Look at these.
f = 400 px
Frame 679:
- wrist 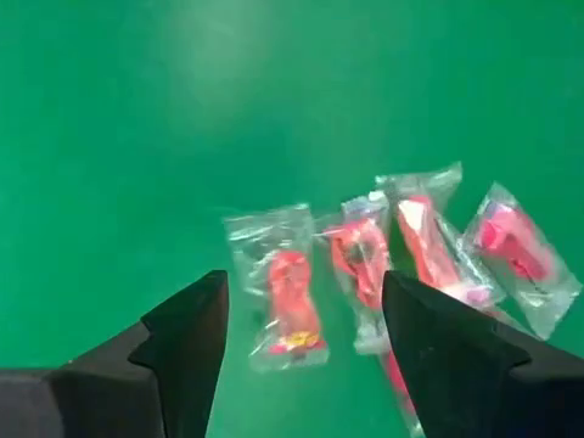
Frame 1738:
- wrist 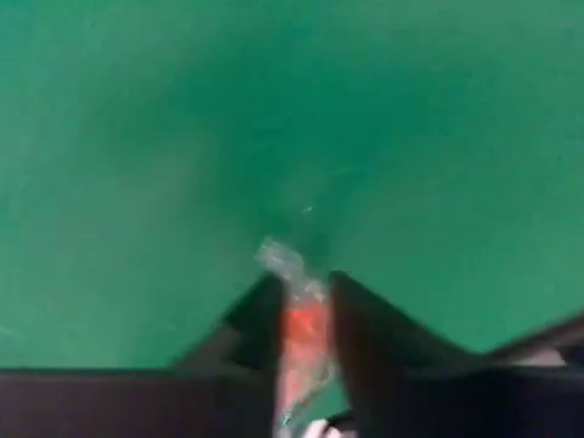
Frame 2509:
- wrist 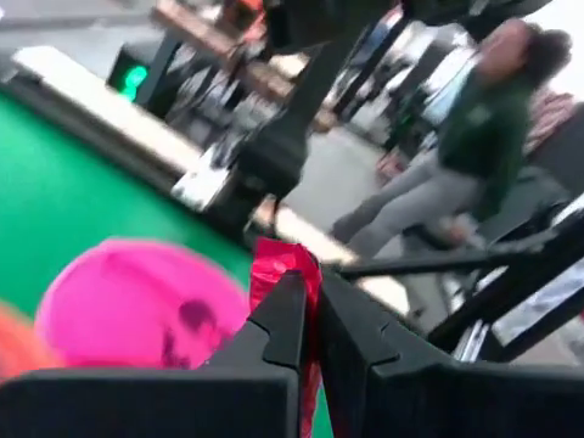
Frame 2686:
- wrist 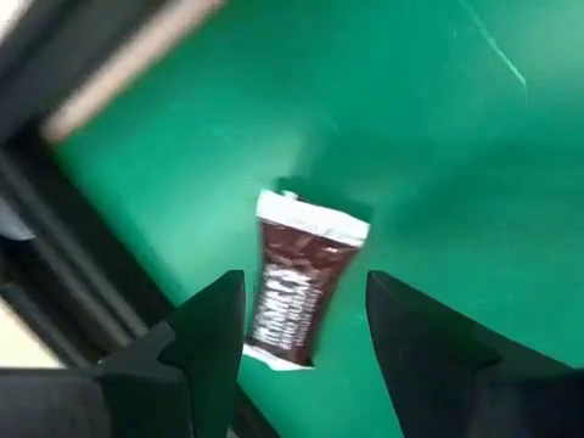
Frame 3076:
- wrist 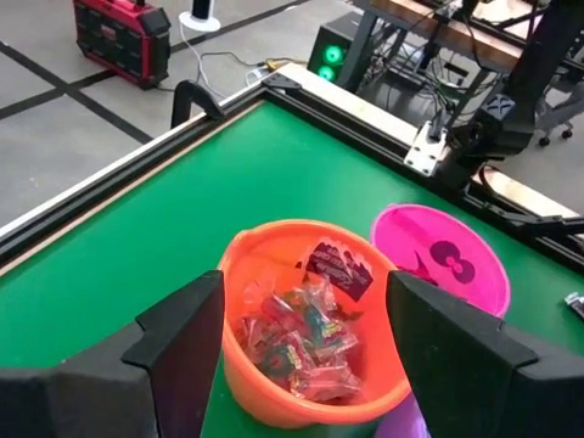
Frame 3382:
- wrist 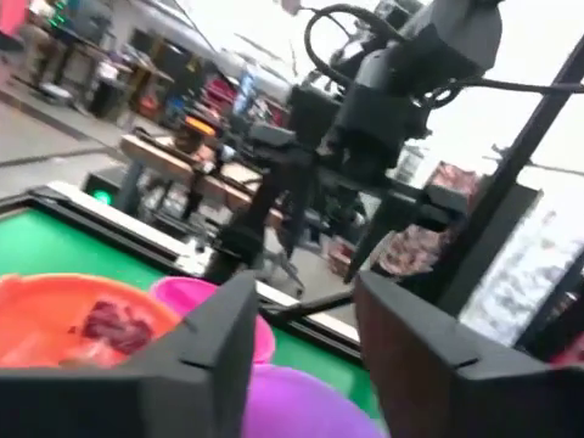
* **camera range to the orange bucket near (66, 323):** 13.2 inches
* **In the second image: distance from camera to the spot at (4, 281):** 4.9 inches
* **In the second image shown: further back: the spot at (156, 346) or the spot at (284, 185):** the spot at (156, 346)
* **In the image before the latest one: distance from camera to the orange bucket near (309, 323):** 13.5 inches
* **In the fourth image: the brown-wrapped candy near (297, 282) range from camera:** 5.1 inches
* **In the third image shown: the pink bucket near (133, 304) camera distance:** 11.7 inches
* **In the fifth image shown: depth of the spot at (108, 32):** 79.3 inches
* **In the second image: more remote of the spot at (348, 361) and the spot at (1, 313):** the spot at (1, 313)
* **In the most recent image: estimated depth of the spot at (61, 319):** 13.0 inches
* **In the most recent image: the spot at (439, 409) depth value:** 2.6 inches
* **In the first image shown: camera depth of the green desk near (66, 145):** 6.2 inches
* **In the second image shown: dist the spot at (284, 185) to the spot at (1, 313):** 4.3 inches
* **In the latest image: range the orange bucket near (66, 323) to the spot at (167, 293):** 5.1 inches
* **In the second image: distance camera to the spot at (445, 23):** 3.6 inches
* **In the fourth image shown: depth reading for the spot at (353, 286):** 5.4 inches
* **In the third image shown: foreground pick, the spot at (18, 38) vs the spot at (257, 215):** the spot at (257, 215)
